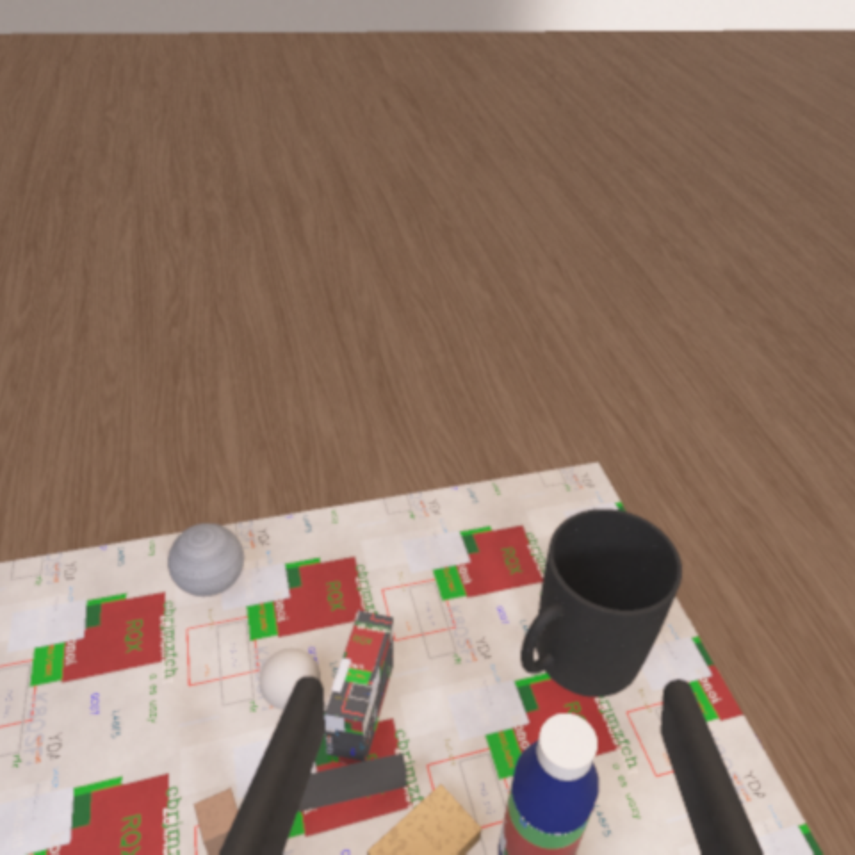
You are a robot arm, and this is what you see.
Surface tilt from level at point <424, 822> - 0°
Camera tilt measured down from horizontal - 42°
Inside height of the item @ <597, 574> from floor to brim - 4.4 inches
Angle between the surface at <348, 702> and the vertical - 90°
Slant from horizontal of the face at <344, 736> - 90°
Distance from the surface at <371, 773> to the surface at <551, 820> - 5.7 inches
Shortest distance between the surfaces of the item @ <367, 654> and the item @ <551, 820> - 4.0 inches
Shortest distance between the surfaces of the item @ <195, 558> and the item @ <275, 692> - 3.0 inches
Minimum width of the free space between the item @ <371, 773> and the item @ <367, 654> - 0.2 inches
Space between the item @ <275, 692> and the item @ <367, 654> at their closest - 0.8 inches
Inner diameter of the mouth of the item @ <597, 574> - 3.5 inches
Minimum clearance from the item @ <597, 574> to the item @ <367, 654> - 3.6 inches
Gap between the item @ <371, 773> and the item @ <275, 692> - 2.0 inches
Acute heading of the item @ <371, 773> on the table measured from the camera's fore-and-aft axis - 76°
